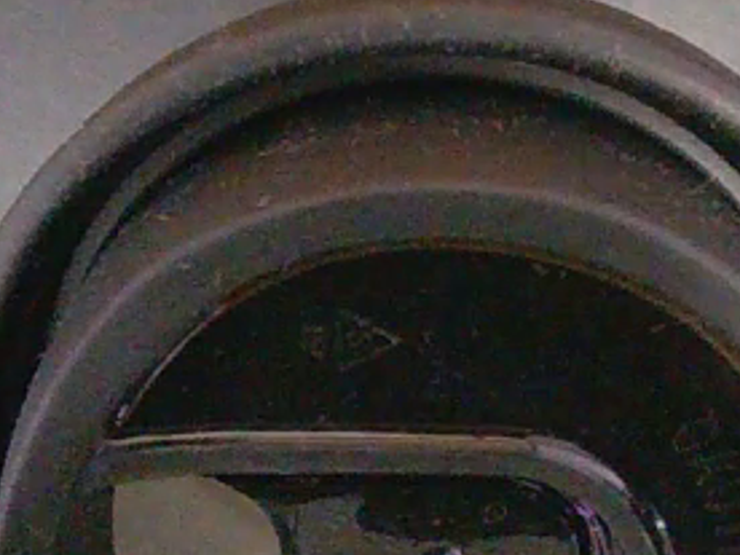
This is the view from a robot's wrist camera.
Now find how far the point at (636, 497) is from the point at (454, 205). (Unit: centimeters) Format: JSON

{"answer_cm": 3}

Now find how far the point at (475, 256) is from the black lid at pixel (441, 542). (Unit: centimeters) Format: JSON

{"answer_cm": 3}

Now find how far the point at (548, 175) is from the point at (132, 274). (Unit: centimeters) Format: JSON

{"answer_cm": 3}

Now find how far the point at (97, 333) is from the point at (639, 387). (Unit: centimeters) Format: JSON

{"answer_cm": 4}

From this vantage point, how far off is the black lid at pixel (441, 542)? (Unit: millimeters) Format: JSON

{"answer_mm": 91}

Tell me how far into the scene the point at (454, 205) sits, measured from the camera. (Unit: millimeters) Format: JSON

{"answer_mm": 74}

